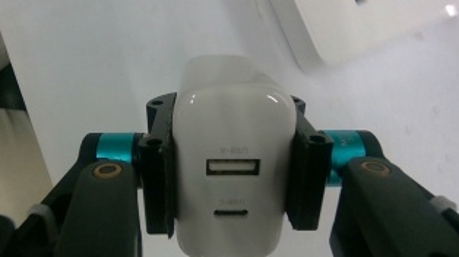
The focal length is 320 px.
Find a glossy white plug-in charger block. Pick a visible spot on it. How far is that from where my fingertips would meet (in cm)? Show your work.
Where the fingertips would meet: pixel (222, 155), depth ≈ 11.2 cm
Glossy white plug-in charger block: pixel (234, 111), depth ≈ 8.5 cm
Ahead = object depth - fingertip depth = 8.5 - 11.2 = -2.7 cm
Right of the fingertips ≈ 0.1 cm
Down from the fingertips ≈ -1.3 cm
Distance = √(ahead² + right² + down²) = √((-2.7)² + 0.1² + (-1.3)²) = 3.0 cm
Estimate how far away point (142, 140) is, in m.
0.085
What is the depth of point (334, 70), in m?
0.180
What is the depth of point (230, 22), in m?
0.179
